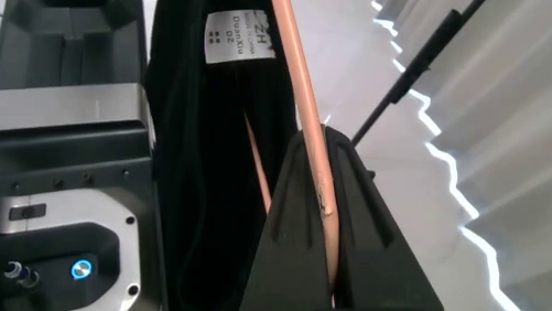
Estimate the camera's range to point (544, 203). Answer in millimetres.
1137 millimetres
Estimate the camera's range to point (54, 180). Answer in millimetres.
346 millimetres
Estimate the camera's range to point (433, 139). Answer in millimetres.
1579 millimetres
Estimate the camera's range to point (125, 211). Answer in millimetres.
329 millimetres
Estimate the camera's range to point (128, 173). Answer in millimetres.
366 millimetres
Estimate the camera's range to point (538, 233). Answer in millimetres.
1170 millimetres
